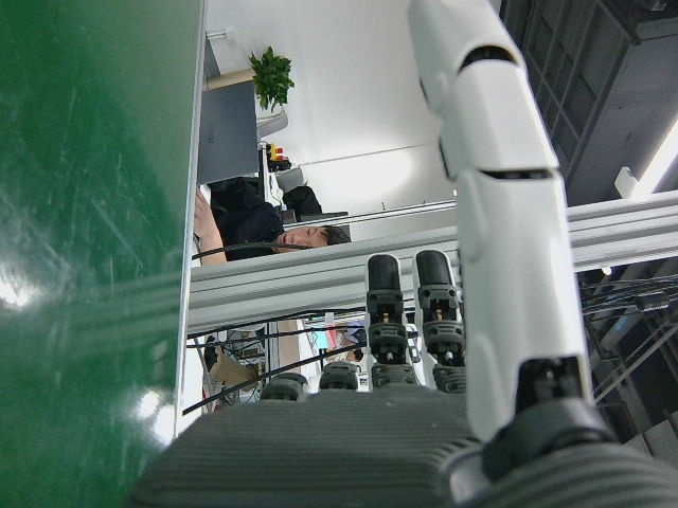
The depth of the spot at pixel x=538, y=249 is 0.070 m.
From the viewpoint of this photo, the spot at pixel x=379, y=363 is 0.207 m away.
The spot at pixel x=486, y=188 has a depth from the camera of 0.074 m.
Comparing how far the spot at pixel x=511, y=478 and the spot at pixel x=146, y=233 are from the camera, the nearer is the spot at pixel x=511, y=478.
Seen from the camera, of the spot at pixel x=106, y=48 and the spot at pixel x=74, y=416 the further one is the spot at pixel x=106, y=48.
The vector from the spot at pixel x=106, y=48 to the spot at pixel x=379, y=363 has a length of 0.195 m.
